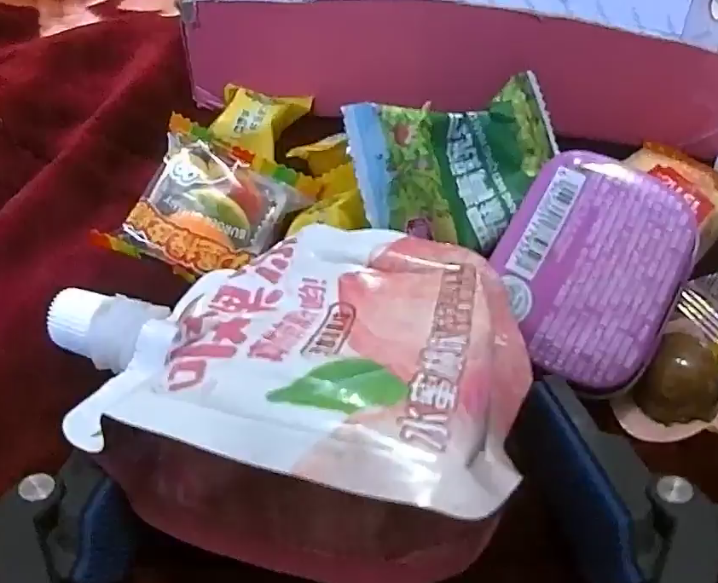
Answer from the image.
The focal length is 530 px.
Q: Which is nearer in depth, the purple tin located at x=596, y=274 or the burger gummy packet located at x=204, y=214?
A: purple tin
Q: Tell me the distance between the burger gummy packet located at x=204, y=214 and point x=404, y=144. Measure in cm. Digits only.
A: 5.8
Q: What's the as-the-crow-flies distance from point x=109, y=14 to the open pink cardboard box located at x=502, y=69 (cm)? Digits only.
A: 27.5
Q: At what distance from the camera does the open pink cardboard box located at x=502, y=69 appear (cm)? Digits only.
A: 16.5
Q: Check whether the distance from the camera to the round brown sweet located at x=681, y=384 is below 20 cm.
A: Yes.
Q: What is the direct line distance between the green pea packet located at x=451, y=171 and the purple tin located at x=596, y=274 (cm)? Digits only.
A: 5.2
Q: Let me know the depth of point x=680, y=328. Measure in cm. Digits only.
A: 12.7
